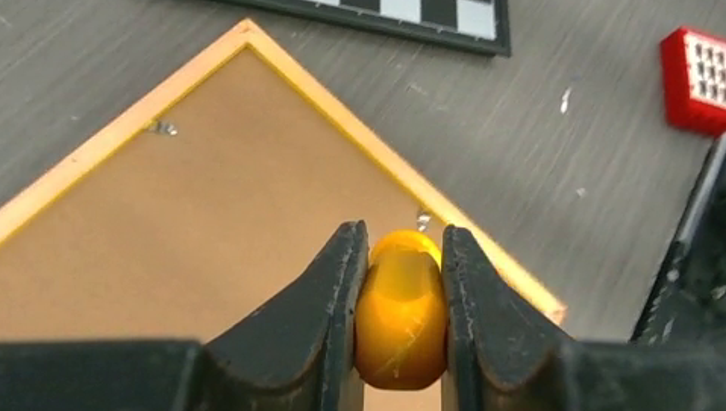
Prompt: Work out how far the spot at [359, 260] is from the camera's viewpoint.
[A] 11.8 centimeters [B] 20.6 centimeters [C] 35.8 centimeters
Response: [A]

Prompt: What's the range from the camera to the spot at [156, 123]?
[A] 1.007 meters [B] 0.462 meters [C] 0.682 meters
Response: [B]

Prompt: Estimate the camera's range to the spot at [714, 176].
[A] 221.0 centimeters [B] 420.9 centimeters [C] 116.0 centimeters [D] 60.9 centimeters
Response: [D]

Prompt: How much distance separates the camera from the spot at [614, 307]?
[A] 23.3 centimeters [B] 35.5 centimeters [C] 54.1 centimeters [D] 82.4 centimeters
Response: [C]

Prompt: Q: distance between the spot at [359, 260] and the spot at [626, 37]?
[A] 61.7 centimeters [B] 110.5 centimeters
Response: [A]

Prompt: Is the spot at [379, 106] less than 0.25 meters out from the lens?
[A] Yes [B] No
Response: [B]

